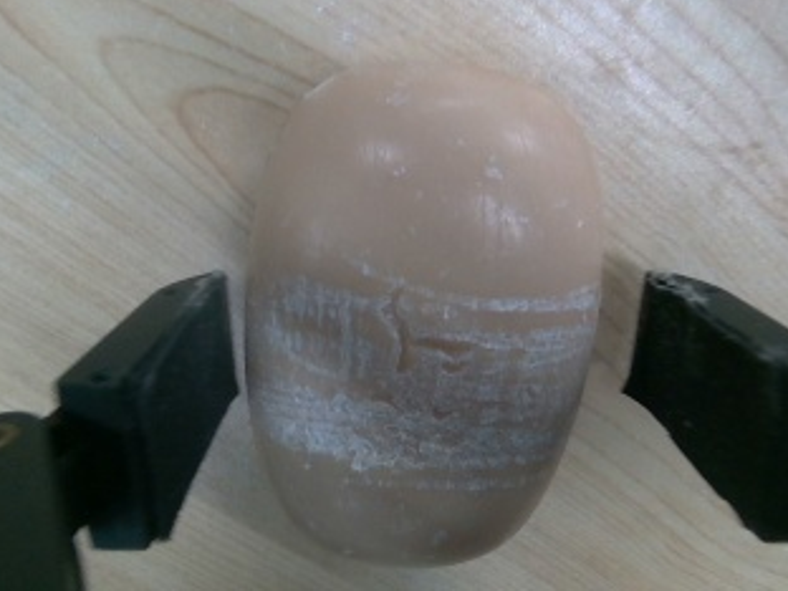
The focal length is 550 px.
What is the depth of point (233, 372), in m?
0.091
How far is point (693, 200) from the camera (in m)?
0.099
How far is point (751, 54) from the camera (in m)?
0.091
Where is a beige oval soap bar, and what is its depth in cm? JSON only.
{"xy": [425, 314], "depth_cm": 7.4}
